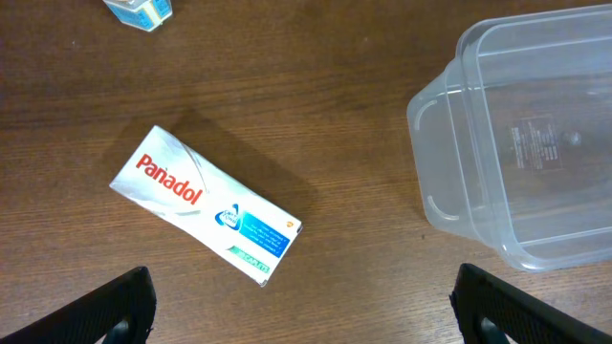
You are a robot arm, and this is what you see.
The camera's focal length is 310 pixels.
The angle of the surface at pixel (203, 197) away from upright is 89 deg.
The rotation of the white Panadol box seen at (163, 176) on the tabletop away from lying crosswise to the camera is 34 deg.
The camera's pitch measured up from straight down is 8 deg.
